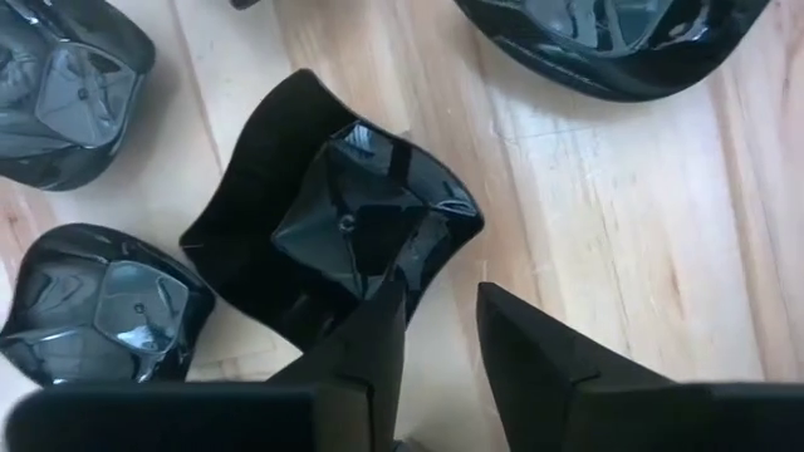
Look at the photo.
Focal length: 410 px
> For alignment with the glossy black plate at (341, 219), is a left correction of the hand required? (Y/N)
Y
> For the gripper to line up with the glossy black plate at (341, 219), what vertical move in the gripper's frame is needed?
Up: 0.7 centimeters
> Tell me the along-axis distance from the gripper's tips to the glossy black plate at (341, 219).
4.4 centimeters
